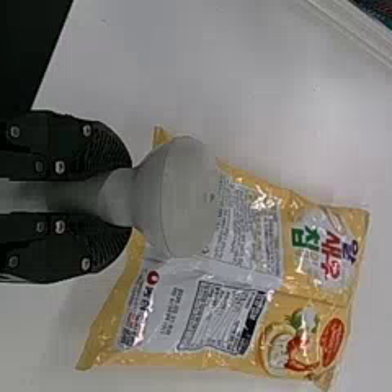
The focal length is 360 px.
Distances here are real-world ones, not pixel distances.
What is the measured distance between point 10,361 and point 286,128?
324mm

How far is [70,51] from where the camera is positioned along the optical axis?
31.3cm

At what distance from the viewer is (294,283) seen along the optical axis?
288 millimetres

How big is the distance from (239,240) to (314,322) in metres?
0.103

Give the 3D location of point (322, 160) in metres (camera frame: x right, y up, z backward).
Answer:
(0.147, 0.041, -0.395)

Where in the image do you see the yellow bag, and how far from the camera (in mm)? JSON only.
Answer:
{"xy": [231, 270], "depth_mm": 275}

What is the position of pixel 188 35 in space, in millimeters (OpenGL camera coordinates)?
(-6, 159, -352)

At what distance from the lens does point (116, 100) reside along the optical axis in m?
0.323

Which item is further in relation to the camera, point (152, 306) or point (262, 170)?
point (262, 170)

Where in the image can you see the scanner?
(175, 196)

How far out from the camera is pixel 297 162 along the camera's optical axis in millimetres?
383

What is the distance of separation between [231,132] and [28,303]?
0.229 meters

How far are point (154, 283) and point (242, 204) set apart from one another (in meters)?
0.098

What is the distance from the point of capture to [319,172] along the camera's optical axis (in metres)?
0.392

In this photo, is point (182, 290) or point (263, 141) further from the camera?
point (263, 141)

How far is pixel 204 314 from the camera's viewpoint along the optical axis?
276mm

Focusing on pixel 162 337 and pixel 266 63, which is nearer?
pixel 162 337

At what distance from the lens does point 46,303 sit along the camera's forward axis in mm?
290

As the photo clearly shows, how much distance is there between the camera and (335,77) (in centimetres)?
41.3
